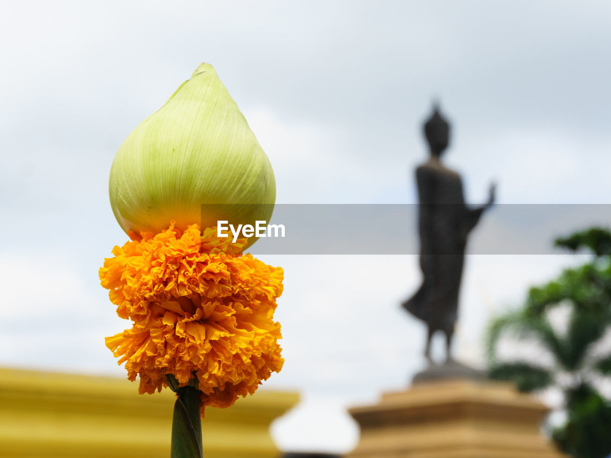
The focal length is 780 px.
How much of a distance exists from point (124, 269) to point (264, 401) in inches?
127

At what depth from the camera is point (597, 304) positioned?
9944mm

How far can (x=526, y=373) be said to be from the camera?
12147 mm

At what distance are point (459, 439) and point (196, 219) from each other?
13.9 feet

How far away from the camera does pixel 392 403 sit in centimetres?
568

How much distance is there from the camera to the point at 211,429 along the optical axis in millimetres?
4378

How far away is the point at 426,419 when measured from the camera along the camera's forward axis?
18.0 ft

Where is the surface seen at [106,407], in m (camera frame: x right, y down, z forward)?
(-1.01, 0.90, 3.93)

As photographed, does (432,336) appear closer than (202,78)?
No

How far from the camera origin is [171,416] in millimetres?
4198

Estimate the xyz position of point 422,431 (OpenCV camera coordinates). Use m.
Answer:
(0.83, 1.43, 5.50)

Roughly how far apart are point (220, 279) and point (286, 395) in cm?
328

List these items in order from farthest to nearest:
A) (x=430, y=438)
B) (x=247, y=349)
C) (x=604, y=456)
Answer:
1. (x=604, y=456)
2. (x=430, y=438)
3. (x=247, y=349)

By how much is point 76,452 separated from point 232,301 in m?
2.78

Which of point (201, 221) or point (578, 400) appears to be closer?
point (201, 221)

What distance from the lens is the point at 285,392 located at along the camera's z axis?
4.55m

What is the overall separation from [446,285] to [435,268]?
0.16m

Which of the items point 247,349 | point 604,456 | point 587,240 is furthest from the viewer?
point 604,456

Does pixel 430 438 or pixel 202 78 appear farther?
pixel 430 438

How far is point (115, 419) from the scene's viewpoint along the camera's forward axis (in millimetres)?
4006

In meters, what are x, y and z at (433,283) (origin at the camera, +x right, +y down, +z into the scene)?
(0.99, 0.42, 6.01)

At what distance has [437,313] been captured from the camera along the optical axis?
5896 mm

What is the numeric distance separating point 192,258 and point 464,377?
457 cm
